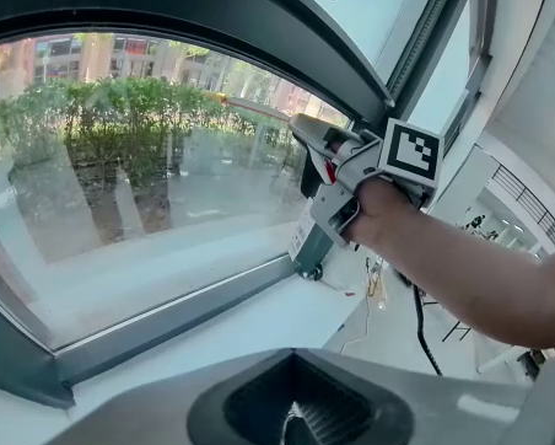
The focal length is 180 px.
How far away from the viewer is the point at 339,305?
0.696m

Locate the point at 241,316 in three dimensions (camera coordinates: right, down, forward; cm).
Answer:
(-12.0, 29.6, 53.8)

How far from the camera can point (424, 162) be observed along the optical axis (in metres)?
0.159

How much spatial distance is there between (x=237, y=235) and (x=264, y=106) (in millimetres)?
350

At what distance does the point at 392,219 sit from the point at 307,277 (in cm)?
62.0

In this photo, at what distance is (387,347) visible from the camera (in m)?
1.014

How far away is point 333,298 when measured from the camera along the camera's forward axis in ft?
2.367

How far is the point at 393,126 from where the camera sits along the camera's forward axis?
0.561 ft

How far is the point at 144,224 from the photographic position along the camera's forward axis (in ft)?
1.089

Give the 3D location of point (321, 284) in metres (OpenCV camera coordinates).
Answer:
(0.191, 0.271, 0.765)

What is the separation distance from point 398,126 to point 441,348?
6.918 feet

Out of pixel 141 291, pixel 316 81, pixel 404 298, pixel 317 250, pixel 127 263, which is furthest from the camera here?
pixel 404 298

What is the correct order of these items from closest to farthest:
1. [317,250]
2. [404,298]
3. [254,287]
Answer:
[254,287], [317,250], [404,298]

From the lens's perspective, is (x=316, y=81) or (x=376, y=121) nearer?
(x=316, y=81)

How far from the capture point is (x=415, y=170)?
0.535 ft

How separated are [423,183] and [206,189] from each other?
38.3 cm

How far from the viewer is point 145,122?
0.799 feet

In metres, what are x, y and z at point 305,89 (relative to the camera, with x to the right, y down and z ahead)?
(0.052, -0.277, 0.349)

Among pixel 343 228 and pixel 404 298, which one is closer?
pixel 343 228

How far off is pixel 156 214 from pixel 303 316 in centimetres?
55.6

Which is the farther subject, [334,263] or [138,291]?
[334,263]

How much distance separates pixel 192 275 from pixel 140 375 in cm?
30.3

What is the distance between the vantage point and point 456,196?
188.4 centimetres
